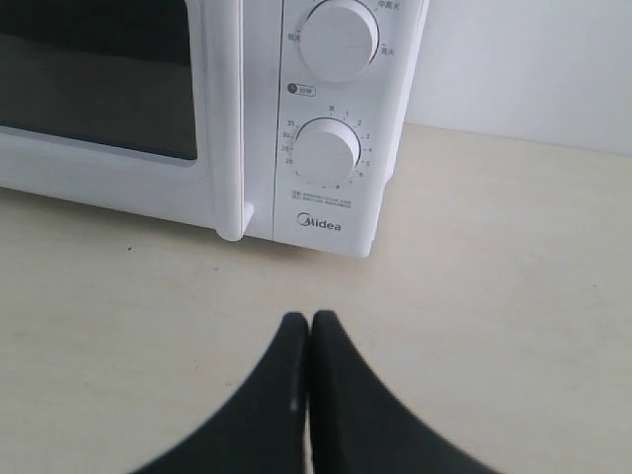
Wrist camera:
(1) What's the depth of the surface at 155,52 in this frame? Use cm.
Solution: The depth is 32.7 cm.
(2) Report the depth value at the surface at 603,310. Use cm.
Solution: Estimated at 39.9 cm.
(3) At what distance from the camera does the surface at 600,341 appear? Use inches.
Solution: About 14.6 in.
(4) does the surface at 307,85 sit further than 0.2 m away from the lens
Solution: yes
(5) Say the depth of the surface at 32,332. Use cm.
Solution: It's roughly 33.7 cm from the lens.
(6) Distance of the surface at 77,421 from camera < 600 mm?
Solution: yes
